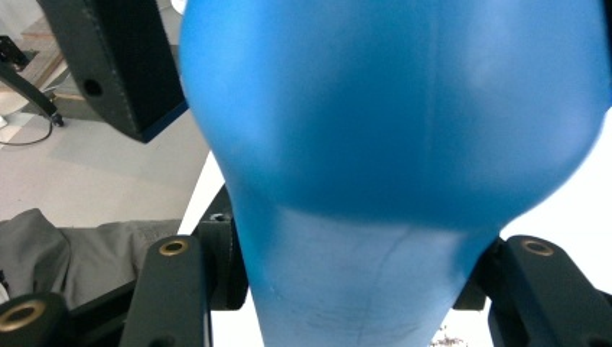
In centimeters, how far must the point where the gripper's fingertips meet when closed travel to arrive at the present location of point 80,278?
38.8

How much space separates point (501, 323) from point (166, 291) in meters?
0.070

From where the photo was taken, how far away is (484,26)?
36 millimetres

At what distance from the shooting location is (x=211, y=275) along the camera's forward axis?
0.244 ft

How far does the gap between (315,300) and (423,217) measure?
0.106 ft

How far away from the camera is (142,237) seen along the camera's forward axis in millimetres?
408

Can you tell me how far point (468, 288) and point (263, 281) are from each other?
0.052m

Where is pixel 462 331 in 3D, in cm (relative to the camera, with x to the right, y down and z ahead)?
(12.1, 12.2, 23.9)

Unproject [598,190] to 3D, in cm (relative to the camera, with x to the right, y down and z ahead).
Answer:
(29.5, 1.7, 31.4)

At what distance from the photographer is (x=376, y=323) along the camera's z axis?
0.072m

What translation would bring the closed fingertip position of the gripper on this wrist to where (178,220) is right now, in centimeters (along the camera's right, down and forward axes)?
(-19.5, 6.3, 34.7)

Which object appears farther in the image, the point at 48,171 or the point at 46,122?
the point at 46,122

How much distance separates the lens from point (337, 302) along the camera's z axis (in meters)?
0.066

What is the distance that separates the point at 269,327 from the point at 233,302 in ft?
0.056

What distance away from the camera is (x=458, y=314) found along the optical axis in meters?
0.247

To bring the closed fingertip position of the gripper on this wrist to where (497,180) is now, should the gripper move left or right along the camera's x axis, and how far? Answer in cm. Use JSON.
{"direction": "right", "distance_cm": 1.7}

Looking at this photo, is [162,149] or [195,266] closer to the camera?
[195,266]

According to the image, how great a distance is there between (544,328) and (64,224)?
134.4cm

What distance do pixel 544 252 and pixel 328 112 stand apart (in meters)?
0.065

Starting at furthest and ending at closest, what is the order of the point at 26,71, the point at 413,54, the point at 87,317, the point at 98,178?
the point at 26,71 → the point at 98,178 → the point at 87,317 → the point at 413,54

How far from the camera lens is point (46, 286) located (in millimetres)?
350

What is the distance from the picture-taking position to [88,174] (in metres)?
1.181

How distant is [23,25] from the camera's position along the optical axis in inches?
71.47

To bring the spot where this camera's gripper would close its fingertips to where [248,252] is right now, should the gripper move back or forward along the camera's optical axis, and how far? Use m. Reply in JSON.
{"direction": "back", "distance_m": 0.047}

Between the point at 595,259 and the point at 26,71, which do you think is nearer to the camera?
the point at 595,259

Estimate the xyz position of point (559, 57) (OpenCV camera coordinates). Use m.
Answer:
(0.032, -0.015, 0.039)

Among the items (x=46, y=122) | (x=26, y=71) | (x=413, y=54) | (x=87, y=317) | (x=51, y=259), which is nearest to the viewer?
(x=413, y=54)
